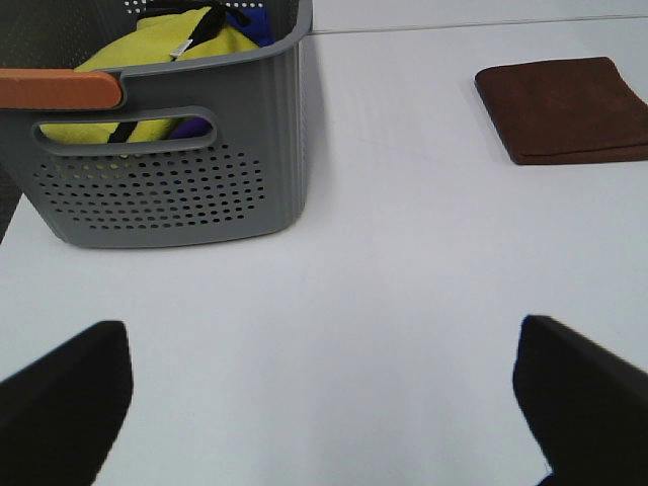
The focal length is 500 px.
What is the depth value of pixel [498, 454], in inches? The depth of pixel [498, 454] is 12.7 in.
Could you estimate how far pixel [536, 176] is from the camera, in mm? Relative to the camera, pixel [536, 176] sits at a depth of 476 mm.
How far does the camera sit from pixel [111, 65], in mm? From where the picture was taken, pixel [111, 65] is about 445 mm away.
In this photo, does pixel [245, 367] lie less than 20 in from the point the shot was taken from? yes
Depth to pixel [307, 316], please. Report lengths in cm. The z-distance from the camera to pixel [307, 316] is 38.7 cm.
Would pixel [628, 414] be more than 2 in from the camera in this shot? yes
